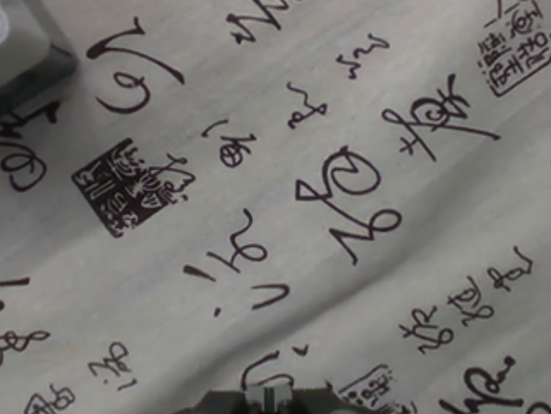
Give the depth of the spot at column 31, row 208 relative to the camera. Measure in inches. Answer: 12.2 in
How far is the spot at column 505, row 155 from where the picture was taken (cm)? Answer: 31.0 cm
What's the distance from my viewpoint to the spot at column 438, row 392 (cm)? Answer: 31.8 cm
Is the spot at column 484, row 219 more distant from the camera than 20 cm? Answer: yes
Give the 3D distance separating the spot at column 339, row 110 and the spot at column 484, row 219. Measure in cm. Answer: 7.3 cm
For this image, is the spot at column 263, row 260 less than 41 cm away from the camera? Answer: yes
